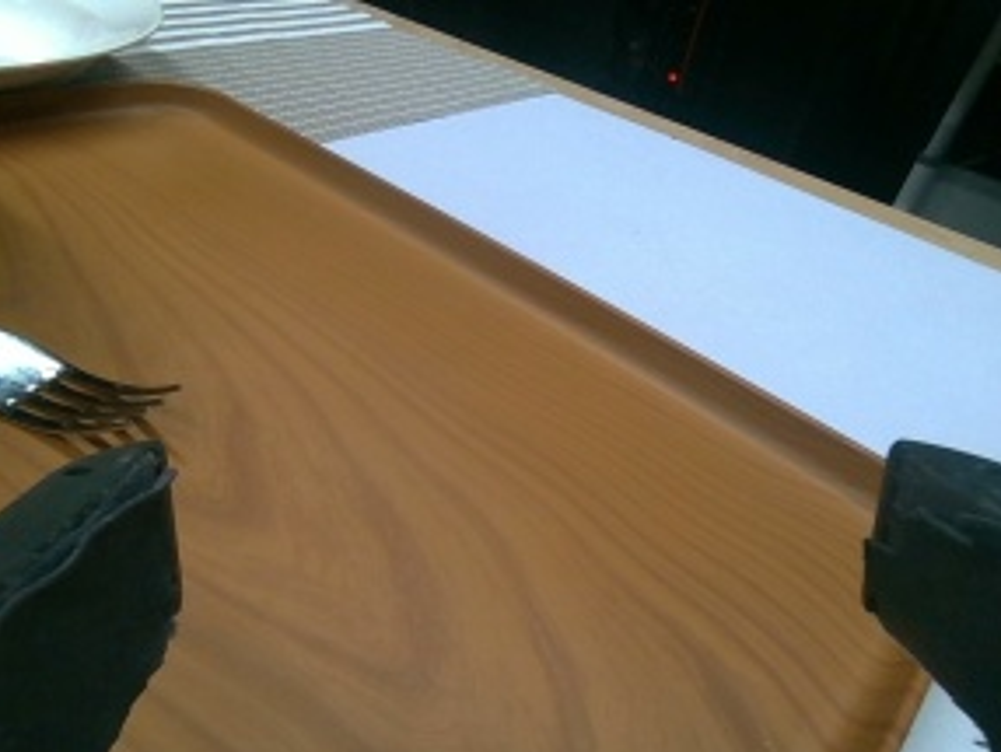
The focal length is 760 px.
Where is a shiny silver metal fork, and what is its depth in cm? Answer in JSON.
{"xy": [19, 382], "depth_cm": 19.0}
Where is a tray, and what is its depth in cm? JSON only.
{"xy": [526, 638], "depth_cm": 16.1}
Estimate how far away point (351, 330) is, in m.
0.240
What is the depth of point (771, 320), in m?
0.297
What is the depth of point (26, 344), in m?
0.196
